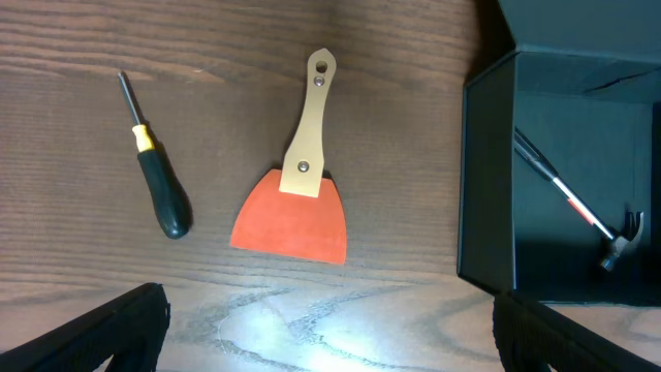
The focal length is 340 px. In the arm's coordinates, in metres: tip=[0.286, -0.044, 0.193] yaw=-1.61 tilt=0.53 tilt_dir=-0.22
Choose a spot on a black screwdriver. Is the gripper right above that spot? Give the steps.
Black screwdriver: pixel (168, 199)
Spot straight below the gripper: (307, 241)
Offset right in the picture ~ -0.112 m
Offset up in the picture ~ 0.033 m
Picture right, in the arm's axes = (cos(yaw), sin(yaw)) = (cos(-1.61), sin(-1.61)) = (-0.039, -0.999)
Picture up, in the arm's axes = (-sin(yaw), cos(yaw)) = (0.999, -0.039)
Move = offset right * picture right + offset up * picture up = -0.112 * (-0.039, -0.999) + 0.033 * (0.999, -0.039) = (0.037, 0.111) m
New position = tip + move = (0.286, -0.044) + (0.037, 0.111) = (0.323, 0.067) m
Distance to move = sqrt(0.037**2 + 0.111**2) = 0.117 m
Lined up (within 0.02 m)? 0.117 >= 0.02, so no
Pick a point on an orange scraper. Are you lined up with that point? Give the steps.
Orange scraper: pixel (290, 220)
Spot straight below the gripper: (307, 241)
Offset right in the picture ~ -0.015 m
Offset up in the picture ~ 0.017 m
Picture right, in the arm's axes = (cos(yaw), sin(yaw)) = (cos(-1.61), sin(-1.61)) = (-0.039, -0.999)
Picture up, in the arm's axes = (-sin(yaw), cos(yaw)) = (0.999, -0.039)
Move = offset right * picture right + offset up * picture up = -0.015 * (-0.039, -0.999) + 0.017 * (0.999, -0.039) = (0.018, 0.014) m
New position = tip + move = (0.286, -0.044) + (0.018, 0.014) = (0.304, -0.030) m
Distance to move = sqrt(0.018**2 + 0.014**2) = 0.023 m
Lined up (within 0.02 m)? 0.023 >= 0.02, so no
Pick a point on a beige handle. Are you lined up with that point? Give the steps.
Beige handle: pixel (304, 156)
Spot straight below the gripper: (307, 241)
Offset right in the picture ~ -0.004 m
Offset up in the picture ~ 0.071 m
Picture right, in the arm's axes = (cos(yaw), sin(yaw)) = (cos(-1.61), sin(-1.61)) = (-0.039, -0.999)
Picture up, in the arm's axes = (-sin(yaw), cos(yaw)) = (0.999, -0.039)
Move = offset right * picture right + offset up * picture up = -0.004 * (-0.039, -0.999) + 0.071 * (0.999, -0.039) = (0.071, 0.001) m
New position = tip + move = (0.286, -0.044) + (0.071, 0.001) = (0.357, -0.043) m
Distance to move = sqrt(0.071**2 + 0.001**2) = 0.071 m
Lined up (within 0.02 m)? 0.071 >= 0.02, so no
